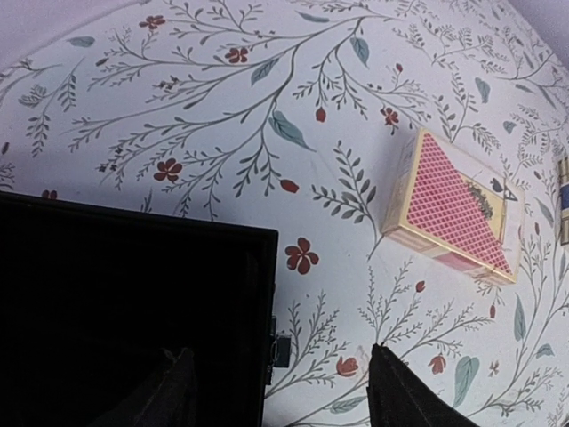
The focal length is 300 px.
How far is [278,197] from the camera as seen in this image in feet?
0.50

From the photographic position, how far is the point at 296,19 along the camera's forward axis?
198mm

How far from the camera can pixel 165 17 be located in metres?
0.18

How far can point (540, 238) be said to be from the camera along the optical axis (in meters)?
0.17

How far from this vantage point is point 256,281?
0.354ft

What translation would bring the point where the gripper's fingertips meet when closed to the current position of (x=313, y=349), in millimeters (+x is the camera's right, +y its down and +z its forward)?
(15, 15, 40)

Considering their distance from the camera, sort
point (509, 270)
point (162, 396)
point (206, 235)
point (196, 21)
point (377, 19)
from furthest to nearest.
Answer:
point (377, 19)
point (196, 21)
point (509, 270)
point (206, 235)
point (162, 396)

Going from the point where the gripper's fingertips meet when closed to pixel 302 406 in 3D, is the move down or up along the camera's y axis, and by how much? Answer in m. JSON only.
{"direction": "down", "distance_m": 0.043}

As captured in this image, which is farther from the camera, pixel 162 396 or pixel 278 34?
pixel 278 34

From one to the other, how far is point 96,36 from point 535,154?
1.220 feet

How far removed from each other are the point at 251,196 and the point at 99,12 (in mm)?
206

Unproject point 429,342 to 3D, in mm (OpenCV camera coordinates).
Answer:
(81, 73, 142)

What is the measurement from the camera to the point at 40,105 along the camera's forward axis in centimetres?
15.0

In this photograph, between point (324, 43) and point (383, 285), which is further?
point (324, 43)

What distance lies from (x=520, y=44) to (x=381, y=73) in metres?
0.26

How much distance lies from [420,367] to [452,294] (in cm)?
4.6

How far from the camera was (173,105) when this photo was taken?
16.2 centimetres

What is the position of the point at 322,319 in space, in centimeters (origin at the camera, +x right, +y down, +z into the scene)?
(1.9, 5.3, 13.9)

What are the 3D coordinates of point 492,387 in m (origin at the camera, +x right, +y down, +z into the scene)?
(0.133, 0.113, 0.137)

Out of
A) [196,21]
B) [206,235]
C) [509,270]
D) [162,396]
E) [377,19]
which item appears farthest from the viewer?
[377,19]

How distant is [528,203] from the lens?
0.18 metres

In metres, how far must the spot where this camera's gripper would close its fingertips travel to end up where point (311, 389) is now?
0.05

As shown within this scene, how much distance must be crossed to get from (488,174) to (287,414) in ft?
0.57

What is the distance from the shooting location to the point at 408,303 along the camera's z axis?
0.481ft

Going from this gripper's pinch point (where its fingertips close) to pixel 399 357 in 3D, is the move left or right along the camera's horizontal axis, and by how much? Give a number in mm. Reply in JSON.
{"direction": "right", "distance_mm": 61}

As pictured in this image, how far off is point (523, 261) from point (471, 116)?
0.11 meters
